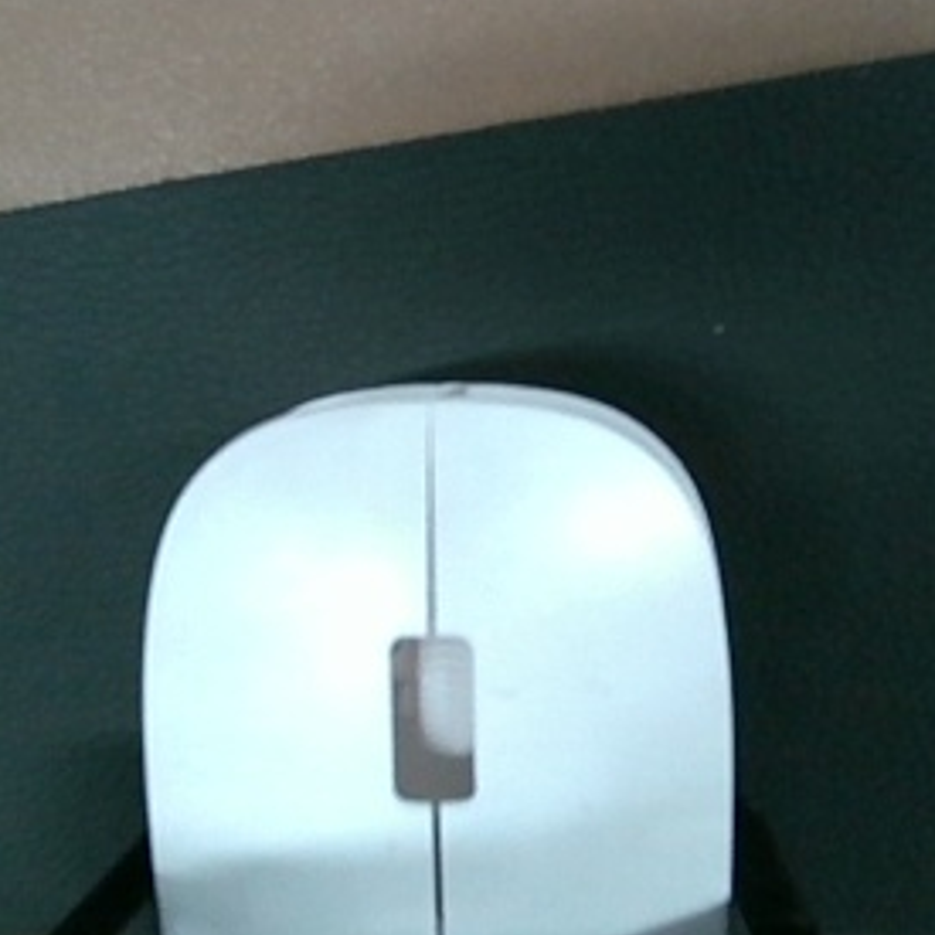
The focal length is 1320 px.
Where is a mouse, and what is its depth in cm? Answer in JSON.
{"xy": [440, 644], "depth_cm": 12.1}
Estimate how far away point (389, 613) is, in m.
0.121
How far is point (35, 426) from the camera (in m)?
0.155
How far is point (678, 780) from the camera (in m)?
0.124
